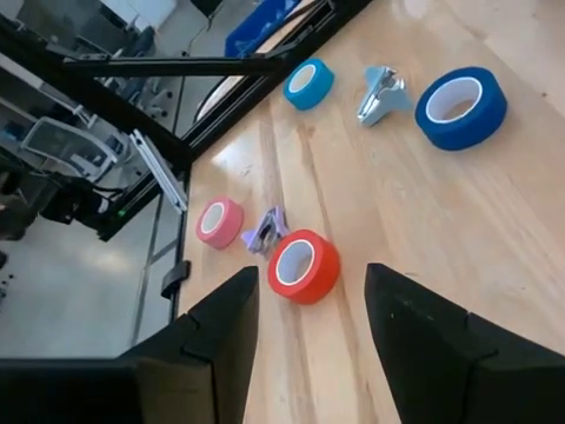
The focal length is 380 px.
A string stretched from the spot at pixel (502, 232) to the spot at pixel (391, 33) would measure 11.3 in.
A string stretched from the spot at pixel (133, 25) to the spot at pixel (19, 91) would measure 61.3 in.
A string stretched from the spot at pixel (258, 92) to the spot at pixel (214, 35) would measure 150.1 in.
